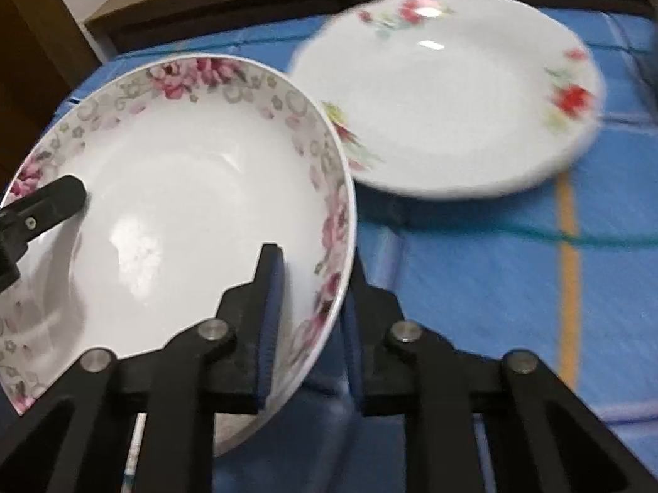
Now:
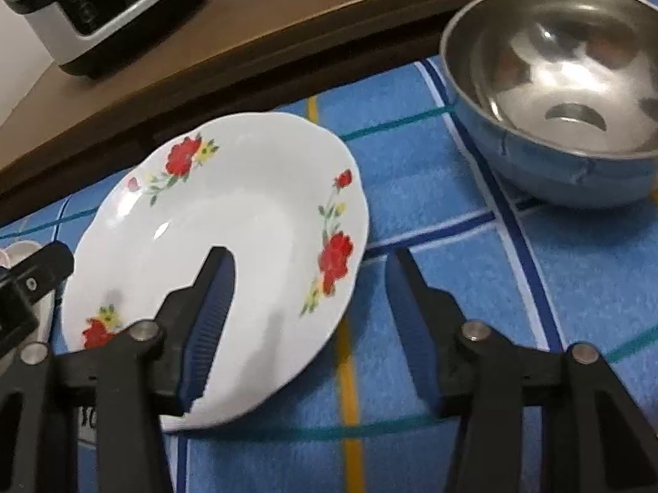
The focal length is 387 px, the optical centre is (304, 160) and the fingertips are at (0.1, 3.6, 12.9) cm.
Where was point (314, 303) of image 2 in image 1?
[555, 122]
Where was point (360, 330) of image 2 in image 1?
[577, 166]
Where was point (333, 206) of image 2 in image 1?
[564, 70]
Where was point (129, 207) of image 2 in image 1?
[360, 35]
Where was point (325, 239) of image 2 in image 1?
[555, 88]
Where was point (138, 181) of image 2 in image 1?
[371, 16]
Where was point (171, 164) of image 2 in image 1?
[406, 10]
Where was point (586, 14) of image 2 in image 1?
out of view
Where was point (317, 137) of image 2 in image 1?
[548, 23]
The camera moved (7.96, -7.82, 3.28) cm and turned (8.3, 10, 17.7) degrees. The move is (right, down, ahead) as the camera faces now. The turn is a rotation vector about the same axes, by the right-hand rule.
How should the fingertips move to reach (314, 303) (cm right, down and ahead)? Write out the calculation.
In image 1: (555, 122)
Lens distortion: too large to triangulate
Depth by eye ≈ 13.8 cm
Right of the camera ≈ 0.4 cm
Down from the camera ≈ 5.4 cm
Offset = (right, down, depth) − fingertips = (0.4, 5.4, 13.8) − (0.1, 3.6, 12.9) = (0.3, 1.8, 0.9) cm
Between the fingers? no
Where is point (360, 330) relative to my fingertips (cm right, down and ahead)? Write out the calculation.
In image 1: (577, 166)
Lens distortion: too large to triangulate
Depth by eye ≈ 14.5 cm
Right of the camera ≈ 2.3 cm
Down from the camera ≈ 6.9 cm
Offset = (right, down, depth) − fingertips = (2.3, 6.9, 14.5) − (0.1, 3.6, 12.9) = (2.2, 3.3, 1.6) cm
Between the fingers? no
